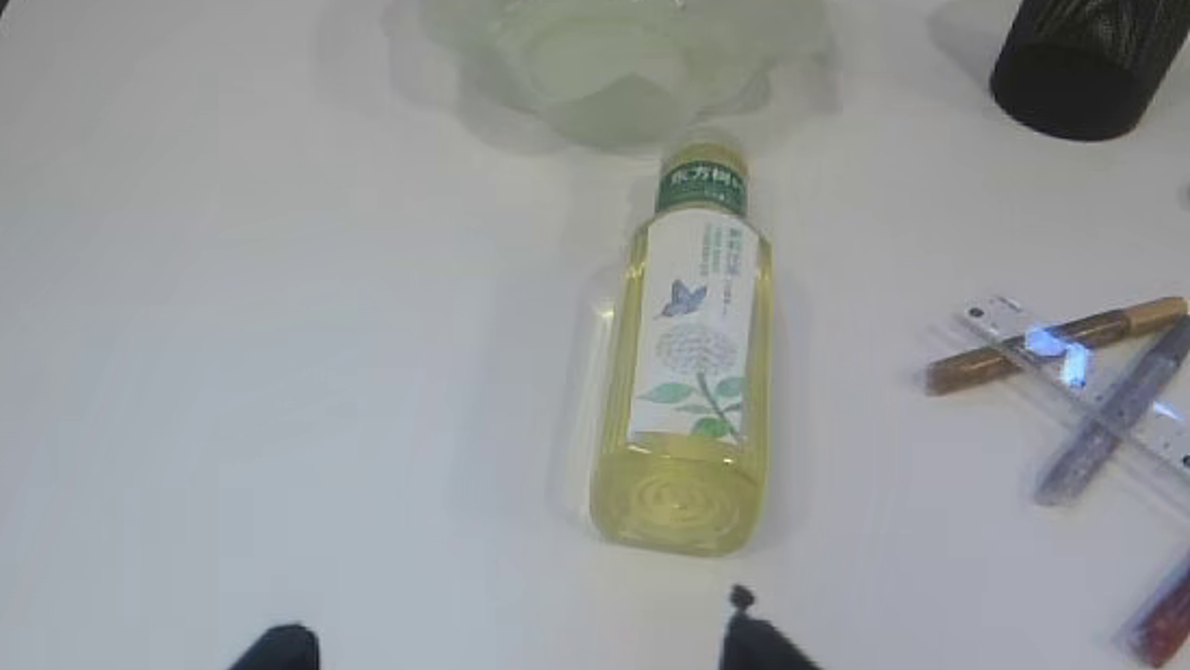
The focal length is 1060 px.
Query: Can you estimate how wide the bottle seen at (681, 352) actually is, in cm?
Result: That'd be about 5.9 centimeters.
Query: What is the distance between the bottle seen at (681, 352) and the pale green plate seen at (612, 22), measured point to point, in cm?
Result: Approximately 31.1 centimeters.
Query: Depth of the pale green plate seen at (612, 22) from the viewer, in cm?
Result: Approximately 61.9 centimeters.
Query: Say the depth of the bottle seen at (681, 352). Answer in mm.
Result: Close to 384 millimeters.
